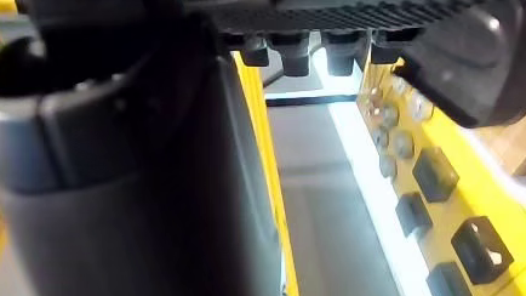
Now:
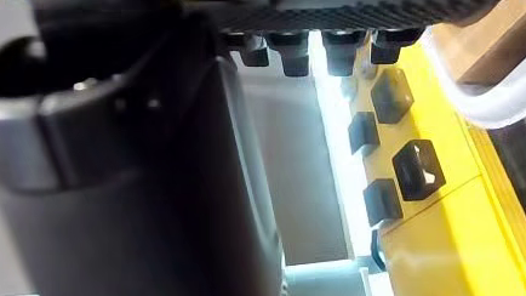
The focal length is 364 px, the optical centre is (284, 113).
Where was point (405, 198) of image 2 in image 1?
[473, 282]
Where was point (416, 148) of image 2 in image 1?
[474, 227]
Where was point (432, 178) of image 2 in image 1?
[498, 258]
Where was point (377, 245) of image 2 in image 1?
out of view
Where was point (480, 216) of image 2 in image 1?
out of view
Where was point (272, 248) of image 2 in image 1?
on the gripper
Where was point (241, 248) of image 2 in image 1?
on the gripper
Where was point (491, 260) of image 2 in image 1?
out of view
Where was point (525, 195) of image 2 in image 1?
out of view
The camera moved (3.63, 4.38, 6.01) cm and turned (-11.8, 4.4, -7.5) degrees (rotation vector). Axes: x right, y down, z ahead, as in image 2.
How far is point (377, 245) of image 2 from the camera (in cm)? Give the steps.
Same point in image 1: out of view, so can't triangulate
Estimated depth ≈ 99.6 cm
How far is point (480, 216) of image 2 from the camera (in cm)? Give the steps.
Same point in image 1: out of view, so can't triangulate
Estimated depth ≈ 66.3 cm
